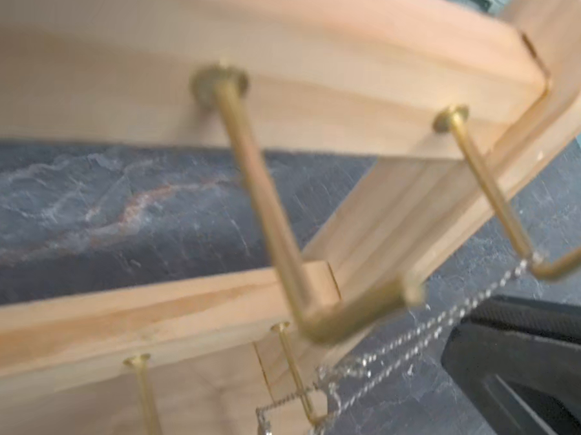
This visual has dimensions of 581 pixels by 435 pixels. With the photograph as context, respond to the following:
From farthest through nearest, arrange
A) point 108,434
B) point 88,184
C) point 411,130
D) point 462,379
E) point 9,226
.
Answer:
point 88,184 → point 9,226 → point 108,434 → point 462,379 → point 411,130

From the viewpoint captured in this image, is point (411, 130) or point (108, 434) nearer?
point (411, 130)

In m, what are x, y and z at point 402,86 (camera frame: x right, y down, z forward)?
(0.017, -0.018, 0.065)

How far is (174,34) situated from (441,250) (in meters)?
0.081

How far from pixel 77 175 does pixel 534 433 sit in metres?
0.226

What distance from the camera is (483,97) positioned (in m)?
0.072

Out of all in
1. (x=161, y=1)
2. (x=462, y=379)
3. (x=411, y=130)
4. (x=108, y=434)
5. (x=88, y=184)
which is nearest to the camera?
(x=161, y=1)

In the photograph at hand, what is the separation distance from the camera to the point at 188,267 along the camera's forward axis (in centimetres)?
23.6

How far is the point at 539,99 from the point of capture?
0.252ft

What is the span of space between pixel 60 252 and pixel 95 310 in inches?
4.37

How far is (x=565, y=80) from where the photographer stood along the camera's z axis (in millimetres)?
73

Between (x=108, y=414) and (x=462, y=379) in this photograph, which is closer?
(x=462, y=379)

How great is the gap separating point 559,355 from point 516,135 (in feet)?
0.185

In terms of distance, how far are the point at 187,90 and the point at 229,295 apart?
8.6 centimetres

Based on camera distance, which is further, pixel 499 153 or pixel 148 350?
pixel 148 350

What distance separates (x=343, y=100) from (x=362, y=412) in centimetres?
19.7

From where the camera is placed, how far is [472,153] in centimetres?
6.9

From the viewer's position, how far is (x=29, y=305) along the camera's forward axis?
11.7cm

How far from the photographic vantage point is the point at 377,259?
0.128 meters

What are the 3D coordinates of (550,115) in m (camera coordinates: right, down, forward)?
(0.049, -0.019, 0.076)

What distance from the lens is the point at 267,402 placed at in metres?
0.200

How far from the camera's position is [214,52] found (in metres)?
0.054

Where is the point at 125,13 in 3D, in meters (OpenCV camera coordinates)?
(-0.014, -0.017, 0.048)
